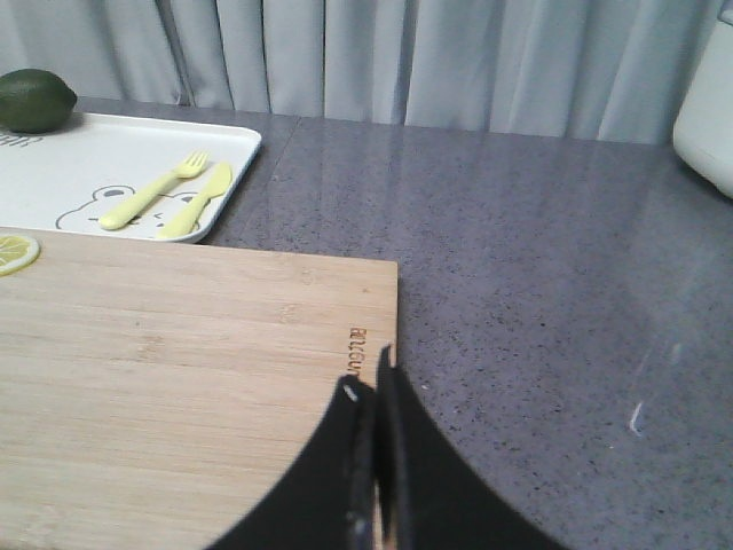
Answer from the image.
How far does pixel (467, 76) lie from the point of view of this shot? A rough figure will do.
=> 0.71 meters
Now determine: the cutting board at (171, 343) or the yellow fork at (148, 196), which is farther from the camera?
=> the yellow fork
distance the cutting board at (171, 343) and the white appliance at (703, 103)
A rough figure will do.
=> 0.57 meters
Determine the distance from pixel (506, 142) to the yellow fork at (148, 196). A rough figure will do.
=> 0.44 meters
How much larger is the depth of the white appliance at (703, 103) than that of pixel (173, 284)? A rough figure will do.
=> 0.20 meters
For this image, determine the depth of pixel (186, 308). A rough figure will do.
=> 0.36 meters
Tell me how far it is between pixel (393, 424) and pixel (173, 284). A rough figure will do.
=> 0.32 meters
i need the depth for pixel (506, 142)
A rough figure will do.
=> 0.72 meters
